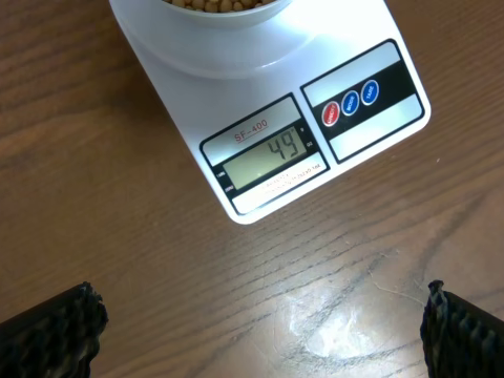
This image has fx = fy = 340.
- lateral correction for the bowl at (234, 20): 1.6 cm to the left
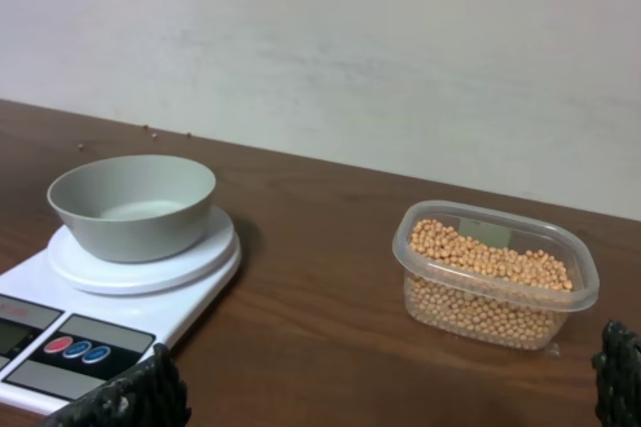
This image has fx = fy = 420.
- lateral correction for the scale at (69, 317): 21.8 cm to the left
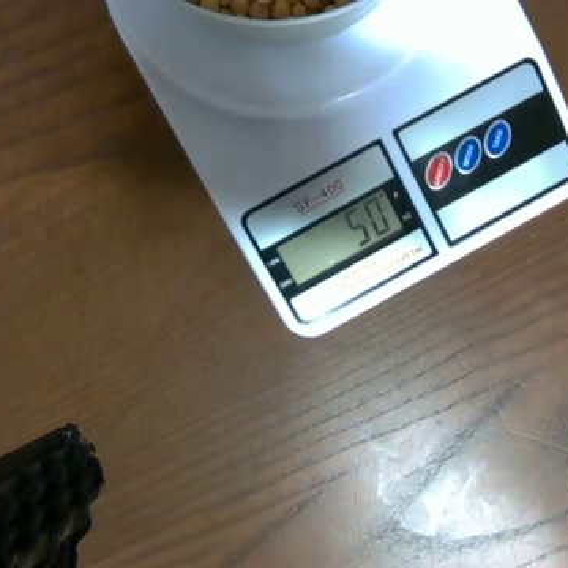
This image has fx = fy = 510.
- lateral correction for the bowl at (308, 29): 1.1 cm to the left
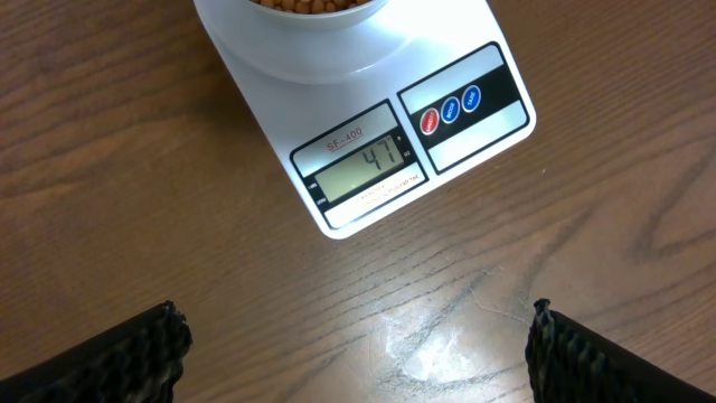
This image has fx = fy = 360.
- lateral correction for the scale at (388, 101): 1.7 cm to the right
